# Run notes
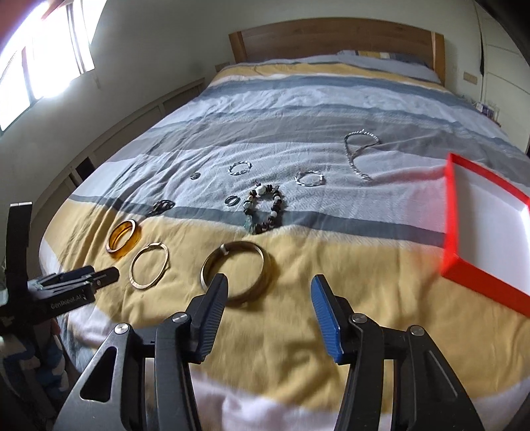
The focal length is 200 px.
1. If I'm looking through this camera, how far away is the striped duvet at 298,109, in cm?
~49.7 centimetres.
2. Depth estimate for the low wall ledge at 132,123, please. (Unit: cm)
~114.4 centimetres.
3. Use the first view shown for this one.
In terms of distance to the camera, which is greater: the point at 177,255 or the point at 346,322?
The point at 177,255.
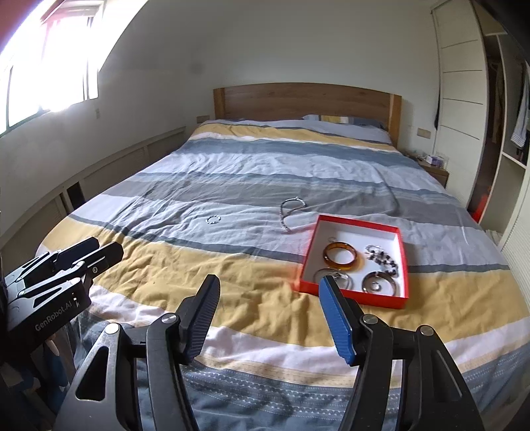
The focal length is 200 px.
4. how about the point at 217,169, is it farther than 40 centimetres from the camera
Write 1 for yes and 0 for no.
1
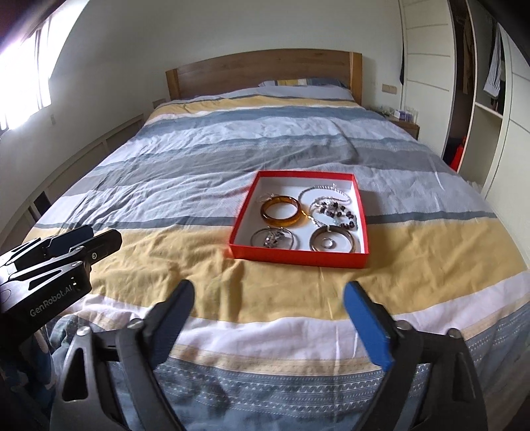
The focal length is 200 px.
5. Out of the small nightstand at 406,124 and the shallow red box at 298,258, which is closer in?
The shallow red box.
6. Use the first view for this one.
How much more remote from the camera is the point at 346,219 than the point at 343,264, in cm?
~3.7 centimetres.
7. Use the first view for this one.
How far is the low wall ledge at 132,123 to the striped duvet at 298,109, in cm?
~136.6 centimetres.
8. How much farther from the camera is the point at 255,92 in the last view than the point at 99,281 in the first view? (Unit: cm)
119.9 centimetres.
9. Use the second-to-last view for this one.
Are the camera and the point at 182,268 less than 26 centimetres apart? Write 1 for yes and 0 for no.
0
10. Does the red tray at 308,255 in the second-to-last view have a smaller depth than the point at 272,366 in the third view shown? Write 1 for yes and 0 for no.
0
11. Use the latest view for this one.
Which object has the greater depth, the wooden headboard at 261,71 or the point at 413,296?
The wooden headboard at 261,71.
